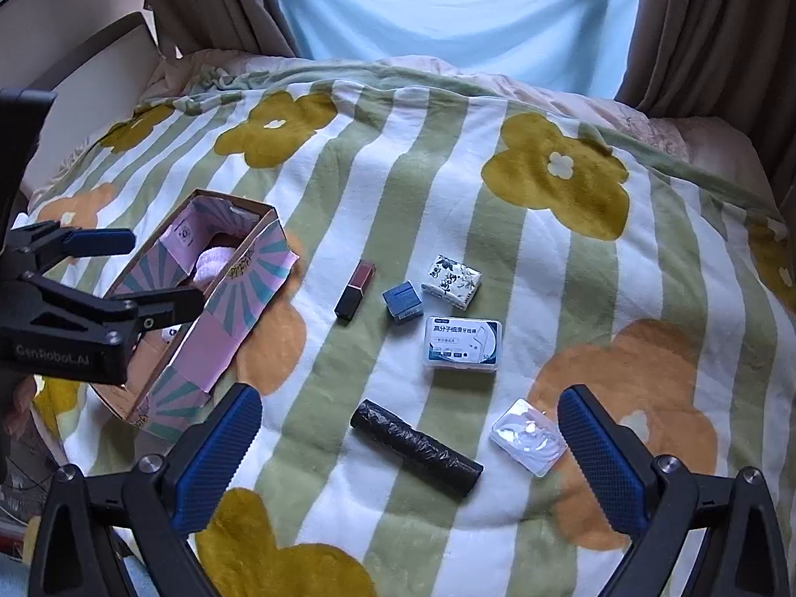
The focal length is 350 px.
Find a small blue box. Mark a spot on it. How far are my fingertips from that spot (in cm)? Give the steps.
Where the fingertips would meet: at (408, 378), depth ≈ 12.9 cm
Small blue box: at (401, 298), depth ≈ 41.7 cm
Forward = object depth − fingertip depth = 41.7 − 12.9 = 28.8 cm
Right of the fingertips ≈ -0.5 cm
Down from the fingertips ≈ -1.6 cm
Straight-line distance = √(forward² + right² + down²) = √(28.8² + (-0.5)² + (-1.6)²) = 28.8 cm
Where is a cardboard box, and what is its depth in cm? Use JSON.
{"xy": [171, 376], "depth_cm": 31.2}
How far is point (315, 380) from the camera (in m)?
0.393
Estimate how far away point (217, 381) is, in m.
0.387
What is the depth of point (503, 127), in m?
0.557
